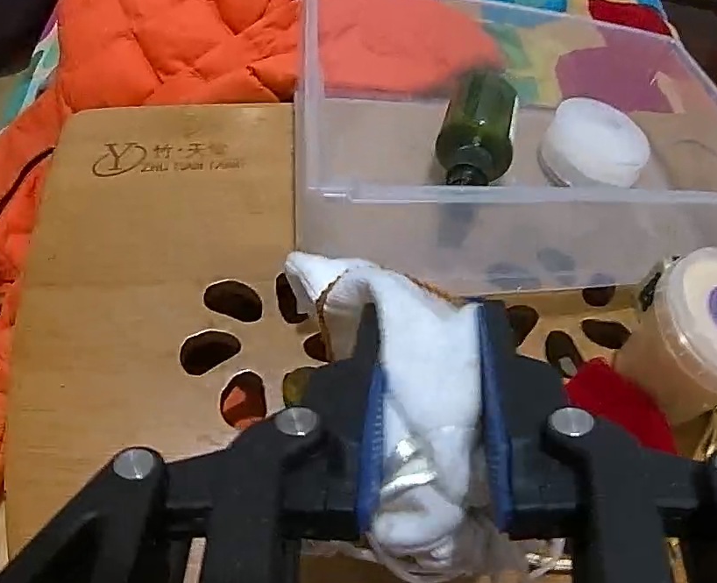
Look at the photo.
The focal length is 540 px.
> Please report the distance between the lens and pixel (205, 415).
Roughly 20.5 cm.
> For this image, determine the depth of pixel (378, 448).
Somewhere near 9.0 cm.
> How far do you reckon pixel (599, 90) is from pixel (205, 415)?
I get 32.2 cm.
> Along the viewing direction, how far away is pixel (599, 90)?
The camera is 33.0 cm from pixel (599, 90).
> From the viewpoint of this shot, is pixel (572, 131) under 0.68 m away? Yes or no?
Yes
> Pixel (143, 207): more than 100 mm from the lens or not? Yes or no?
Yes
